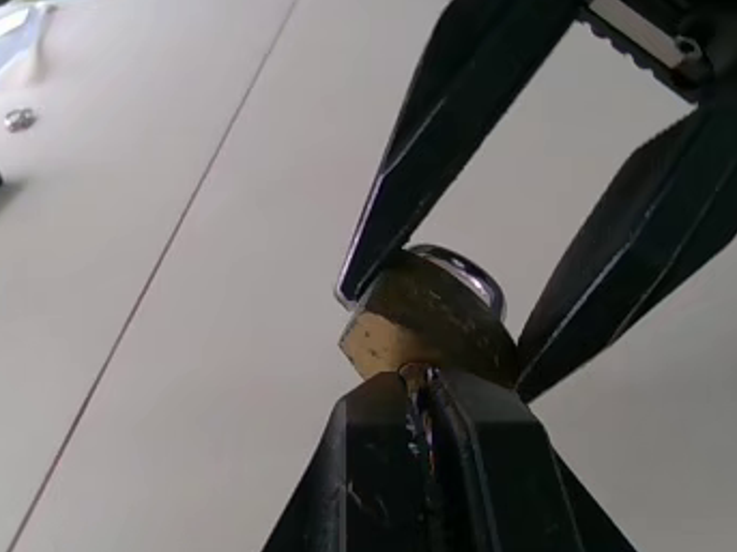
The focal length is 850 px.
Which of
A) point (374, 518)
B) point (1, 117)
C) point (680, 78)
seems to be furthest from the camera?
point (1, 117)

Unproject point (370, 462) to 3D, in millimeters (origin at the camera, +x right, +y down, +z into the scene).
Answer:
(0, 16, 71)

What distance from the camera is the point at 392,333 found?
0.11 metres

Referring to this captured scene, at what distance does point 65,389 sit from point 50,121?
249 mm

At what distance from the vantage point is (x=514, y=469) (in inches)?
2.71

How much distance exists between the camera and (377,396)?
0.273 feet

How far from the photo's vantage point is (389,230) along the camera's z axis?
0.12 meters

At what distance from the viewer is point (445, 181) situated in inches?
4.74

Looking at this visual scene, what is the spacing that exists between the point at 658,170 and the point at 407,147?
0.04 metres

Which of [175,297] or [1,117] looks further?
[1,117]

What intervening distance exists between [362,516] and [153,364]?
9.36 inches

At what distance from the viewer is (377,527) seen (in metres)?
0.07

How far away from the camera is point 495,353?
11.1cm

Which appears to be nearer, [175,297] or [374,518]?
[374,518]

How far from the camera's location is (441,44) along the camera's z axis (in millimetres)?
121

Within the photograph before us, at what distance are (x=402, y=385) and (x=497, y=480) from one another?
0.86 inches

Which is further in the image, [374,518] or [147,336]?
[147,336]

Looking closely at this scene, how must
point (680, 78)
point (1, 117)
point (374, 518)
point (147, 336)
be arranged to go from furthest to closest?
point (1, 117)
point (147, 336)
point (680, 78)
point (374, 518)

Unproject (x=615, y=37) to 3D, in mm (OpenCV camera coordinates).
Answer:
(39, -38, 139)

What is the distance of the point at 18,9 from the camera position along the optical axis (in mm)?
625

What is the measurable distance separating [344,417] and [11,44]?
22.90 inches

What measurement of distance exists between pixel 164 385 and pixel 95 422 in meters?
0.03

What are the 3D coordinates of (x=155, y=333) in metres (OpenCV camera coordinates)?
(-0.077, 0.021, 0.303)
